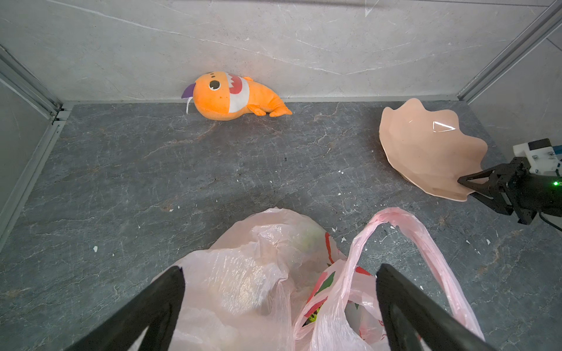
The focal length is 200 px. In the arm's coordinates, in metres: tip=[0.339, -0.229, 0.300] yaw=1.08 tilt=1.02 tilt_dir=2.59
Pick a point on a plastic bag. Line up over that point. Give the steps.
Plastic bag: at (274, 269)
Going straight down, the gripper lands at: (267, 290)
Gap right in the picture ≈ 0.008 m
Gap up in the picture ≈ 0.021 m
Picture right, in the arm's axes = (cos(yaw), sin(yaw)) = (cos(1.08), sin(1.08)) = (0.471, 0.882)
Picture up, in the arm's axes = (-sin(yaw), cos(yaw)) = (-0.882, 0.471)
Move = gap right × picture right + gap up × picture up = 0.008 × (0.471, 0.882) + 0.021 × (-0.882, 0.471) = (-0.015, 0.017) m
New position = tip + move = (0.339, -0.229) + (-0.015, 0.017) = (0.324, -0.212) m
Distance to move = √((-0.015)² + 0.017²) = 0.023 m
Lined up to begin with (within 0.02 m)? 0.023 ≥ 0.02, so no
